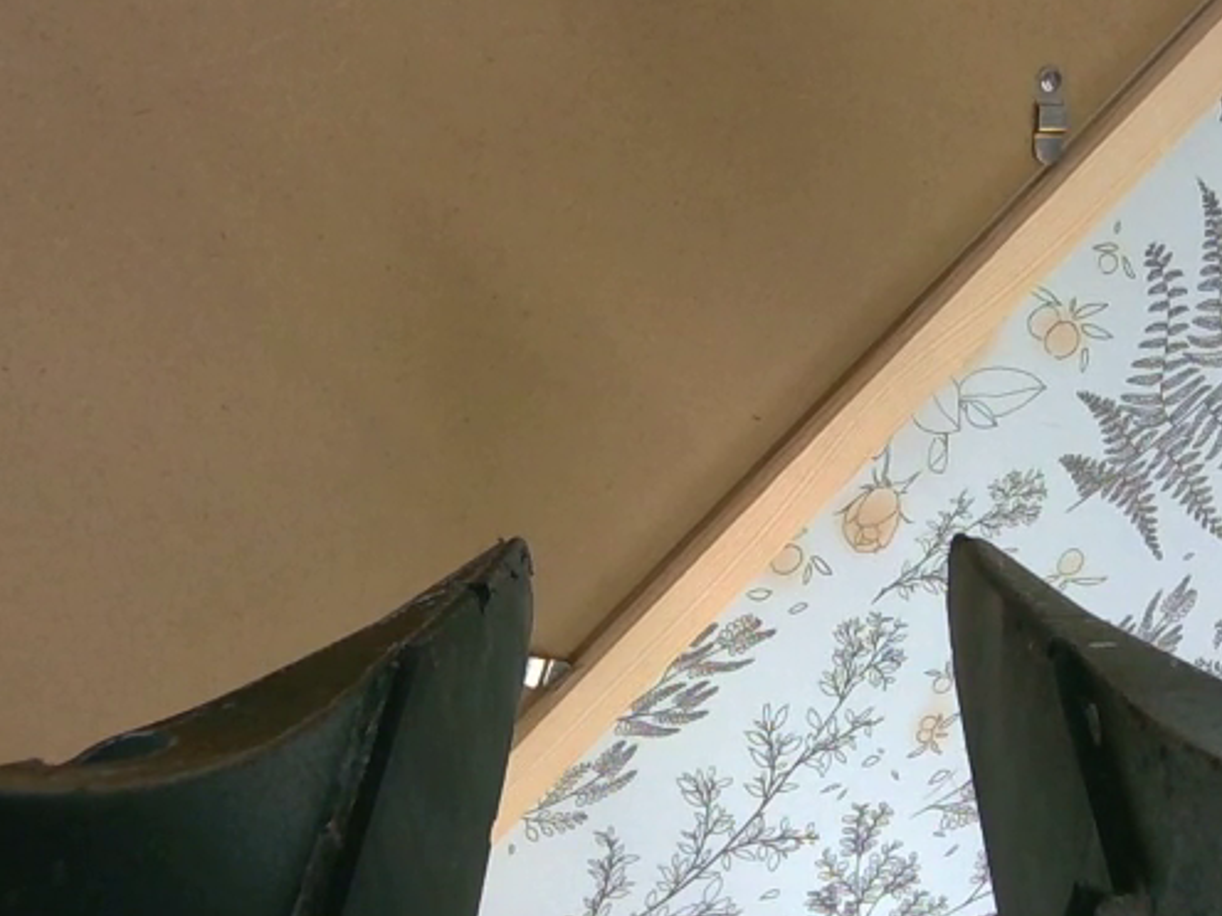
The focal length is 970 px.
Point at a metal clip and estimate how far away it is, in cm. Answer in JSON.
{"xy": [1050, 124], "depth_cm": 24.2}
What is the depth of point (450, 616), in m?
0.109
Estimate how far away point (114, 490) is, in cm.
21.7
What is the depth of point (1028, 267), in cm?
23.9
